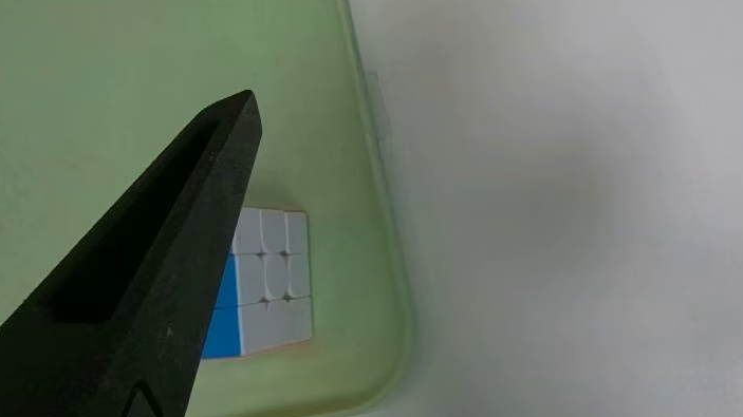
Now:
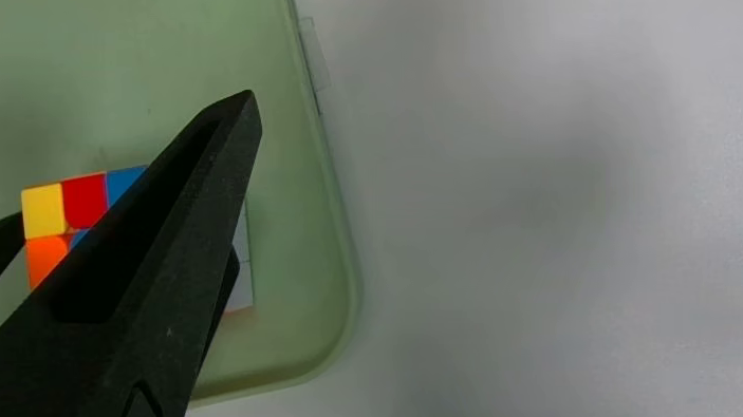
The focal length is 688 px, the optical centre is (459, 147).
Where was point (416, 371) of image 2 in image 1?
[470, 398]
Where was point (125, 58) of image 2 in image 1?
[203, 103]
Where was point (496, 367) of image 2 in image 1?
[544, 396]
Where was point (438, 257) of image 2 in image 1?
[491, 291]
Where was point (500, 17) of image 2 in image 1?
[550, 72]
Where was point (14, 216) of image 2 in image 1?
hidden
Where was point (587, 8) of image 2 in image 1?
[630, 66]
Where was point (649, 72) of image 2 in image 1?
[688, 124]
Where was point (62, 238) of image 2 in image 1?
hidden
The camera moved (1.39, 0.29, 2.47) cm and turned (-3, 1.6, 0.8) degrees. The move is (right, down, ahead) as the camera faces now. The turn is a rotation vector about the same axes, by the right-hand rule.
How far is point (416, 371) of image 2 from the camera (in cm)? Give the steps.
In image 1: (470, 398)
Lens distortion: small
Without the rotation = (470, 398) rotated by (3, -1.6, -0.8) degrees = (454, 358)
Shift in x = 454 - 416 = 38 px
Pixels from centre = 454 - 459 = -5 px
Depth = (focal length · move right - pixels from centre · move ahead) / shift = (688 · 1.39 - (-5) · 2.47) / 38 = (956.32 - (-12.35)) / 38 = 968.67 / 38 = 25.5 cm
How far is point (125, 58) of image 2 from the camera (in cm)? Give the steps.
In image 1: (203, 103)
Lens distortion: small
Without the rotation = (203, 103) rotated by (3, -1.6, -0.8) degrees = (179, 70)
Shift in x = 179 - 125 = 54 px
Pixels from centre = 179 - 459 = -280 px
Depth = (focal length · move right - pixels from centre · move ahead) / shift = (688 · 1.39 - (-280) · 2.47) / 54 = (956.32 - (-691.6)) / 54 = 1647.92 / 54 = 30.5 cm
